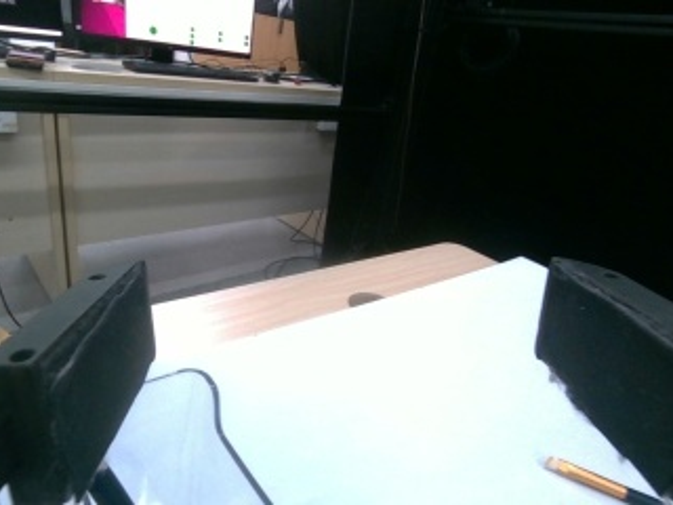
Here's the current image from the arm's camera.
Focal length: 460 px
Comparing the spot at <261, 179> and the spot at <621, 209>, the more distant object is the spot at <261, 179>.
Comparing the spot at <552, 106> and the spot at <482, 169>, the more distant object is the spot at <482, 169>.
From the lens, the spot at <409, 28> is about one hundred thirty-seven centimetres away.
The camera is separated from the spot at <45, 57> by one hundred nineteen centimetres.
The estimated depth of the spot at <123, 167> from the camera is one hundred thirty-five centimetres.
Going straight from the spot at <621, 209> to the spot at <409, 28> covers seventy-seven centimetres.
